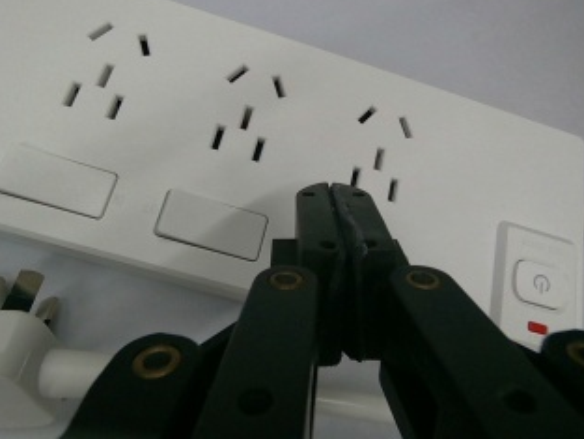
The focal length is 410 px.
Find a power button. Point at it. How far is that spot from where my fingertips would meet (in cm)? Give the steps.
Where the fingertips would meet: pixel (338, 222), depth: about 11.2 cm
Power button: pixel (540, 284), depth: about 12.7 cm
Ahead = object depth - fingertip depth = 12.7 - 11.2 = 1.5 cm
Right of the fingertips: about 6.5 cm
Down from the fingertips: about 2.0 cm
Straight-line distance = sqrt(ahead^2 + right^2 + down^2) = sqrt(1.5^2 + 6.5^2 + 2.0^2) = 7.0 cm
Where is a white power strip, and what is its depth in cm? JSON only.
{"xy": [127, 126], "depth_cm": 11.8}
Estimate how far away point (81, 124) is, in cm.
11.6
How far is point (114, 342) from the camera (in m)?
0.124
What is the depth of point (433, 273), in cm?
7.6
